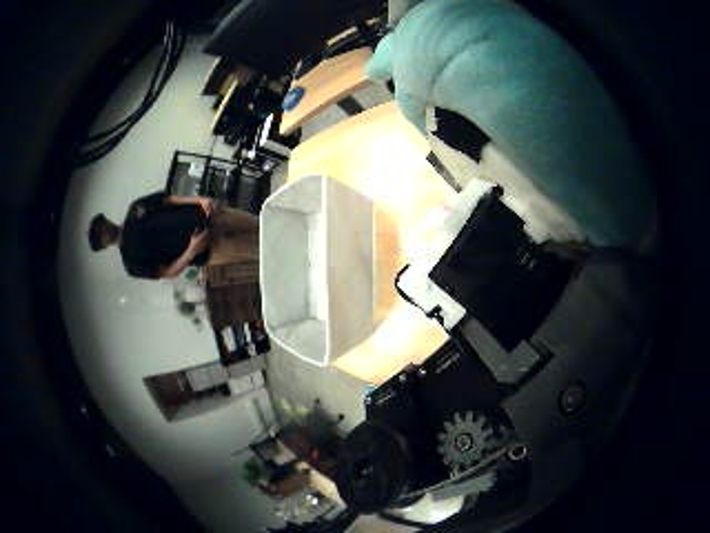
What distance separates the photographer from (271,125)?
157.0 cm

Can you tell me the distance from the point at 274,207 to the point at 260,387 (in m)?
3.41

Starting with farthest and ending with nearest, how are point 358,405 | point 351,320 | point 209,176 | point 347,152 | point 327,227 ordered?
point 209,176, point 358,405, point 347,152, point 351,320, point 327,227

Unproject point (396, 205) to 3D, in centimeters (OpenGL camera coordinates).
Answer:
(9.4, 12.3, -34.7)

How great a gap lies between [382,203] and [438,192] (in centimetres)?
12.4

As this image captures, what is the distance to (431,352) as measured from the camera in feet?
1.00

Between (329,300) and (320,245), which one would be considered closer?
(329,300)

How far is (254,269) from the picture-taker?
6.838 feet

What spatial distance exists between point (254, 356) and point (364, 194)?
8.950 ft

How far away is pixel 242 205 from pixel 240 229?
139.5 centimetres

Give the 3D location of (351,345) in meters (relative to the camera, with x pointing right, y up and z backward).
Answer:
(-0.002, -0.165, -0.310)

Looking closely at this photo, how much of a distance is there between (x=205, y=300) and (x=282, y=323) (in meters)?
2.00

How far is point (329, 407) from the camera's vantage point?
157.1cm

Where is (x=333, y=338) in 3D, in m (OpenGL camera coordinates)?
(-0.032, -0.131, -0.269)

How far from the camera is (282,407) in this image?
2205 mm

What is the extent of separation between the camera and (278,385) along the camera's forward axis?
7.548ft

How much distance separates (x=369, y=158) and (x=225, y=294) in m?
2.23

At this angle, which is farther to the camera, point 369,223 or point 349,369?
point 349,369

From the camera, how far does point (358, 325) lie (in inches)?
12.93

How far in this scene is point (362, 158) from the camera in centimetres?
39.2

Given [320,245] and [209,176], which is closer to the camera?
[320,245]

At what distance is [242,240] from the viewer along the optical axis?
1.11m

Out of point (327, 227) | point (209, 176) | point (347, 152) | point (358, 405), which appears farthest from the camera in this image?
point (209, 176)
